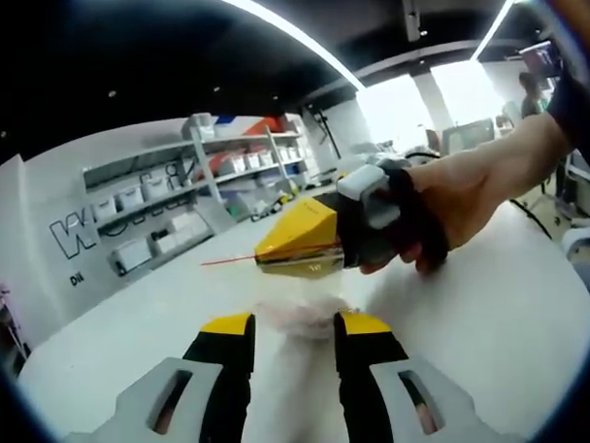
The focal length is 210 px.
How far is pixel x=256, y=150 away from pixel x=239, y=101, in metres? 0.996 metres.
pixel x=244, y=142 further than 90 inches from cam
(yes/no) Yes.
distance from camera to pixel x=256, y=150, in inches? 143.0 inches.
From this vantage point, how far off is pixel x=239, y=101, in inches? 124.5 inches.
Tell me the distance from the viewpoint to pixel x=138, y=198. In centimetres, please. 171.2 centimetres.
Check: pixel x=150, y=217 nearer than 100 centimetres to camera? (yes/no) No.
